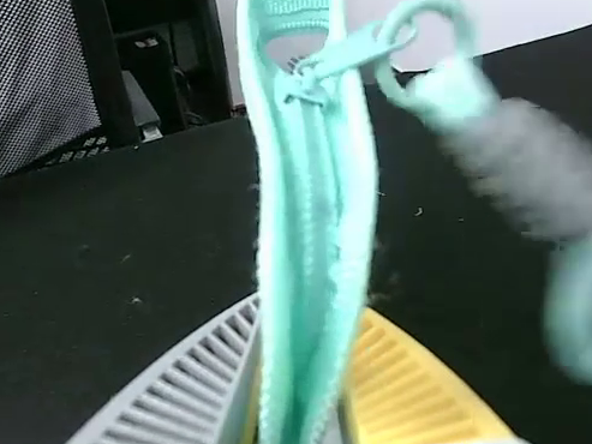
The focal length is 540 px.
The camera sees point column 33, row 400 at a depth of 11.1 in.
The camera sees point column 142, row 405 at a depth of 3.6 in.
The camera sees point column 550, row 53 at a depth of 19.2 in.
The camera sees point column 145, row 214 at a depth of 14.7 in.
